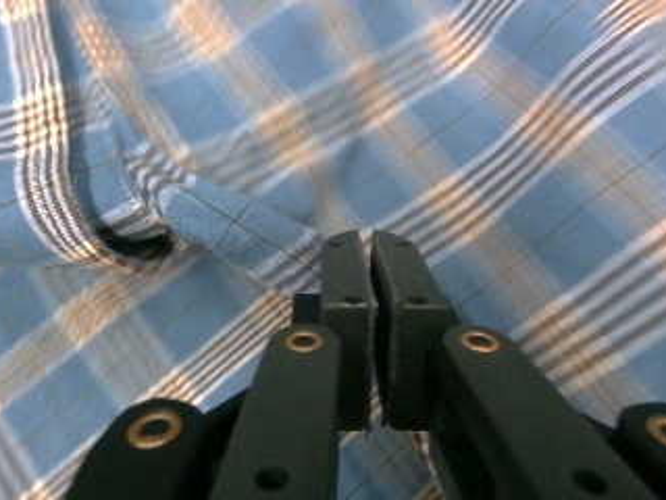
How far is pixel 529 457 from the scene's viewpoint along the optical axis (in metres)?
0.052

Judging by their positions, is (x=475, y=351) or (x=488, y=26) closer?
(x=475, y=351)

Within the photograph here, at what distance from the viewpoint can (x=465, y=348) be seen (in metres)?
0.072

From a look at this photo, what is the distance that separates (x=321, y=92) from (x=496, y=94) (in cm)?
6.1

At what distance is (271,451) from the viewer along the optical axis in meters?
0.053

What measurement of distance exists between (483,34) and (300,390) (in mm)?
150

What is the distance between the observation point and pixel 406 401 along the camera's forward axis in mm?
81

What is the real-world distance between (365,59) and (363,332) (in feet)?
0.374

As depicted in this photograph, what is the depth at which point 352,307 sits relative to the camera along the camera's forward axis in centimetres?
8.0

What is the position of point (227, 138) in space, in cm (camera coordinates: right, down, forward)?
(-3.4, -3.6, 14.4)

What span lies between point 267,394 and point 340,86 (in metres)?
0.120

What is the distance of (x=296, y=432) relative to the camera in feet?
0.183

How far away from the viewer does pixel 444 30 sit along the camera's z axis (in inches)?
6.43

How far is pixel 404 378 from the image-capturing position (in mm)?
80

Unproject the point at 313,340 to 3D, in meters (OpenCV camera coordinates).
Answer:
(-0.003, 0.015, 0.075)

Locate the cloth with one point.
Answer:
[506, 157]

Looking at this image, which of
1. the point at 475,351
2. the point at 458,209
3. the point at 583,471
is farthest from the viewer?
the point at 458,209

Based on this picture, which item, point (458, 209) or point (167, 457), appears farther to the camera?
point (458, 209)
